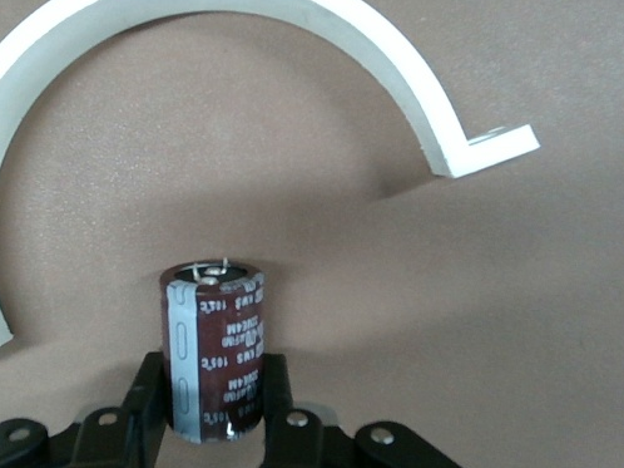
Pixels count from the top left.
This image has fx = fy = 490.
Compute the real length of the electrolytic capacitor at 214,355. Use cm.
4.9

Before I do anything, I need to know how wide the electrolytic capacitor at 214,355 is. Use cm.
2.8

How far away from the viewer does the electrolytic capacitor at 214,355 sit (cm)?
12.7

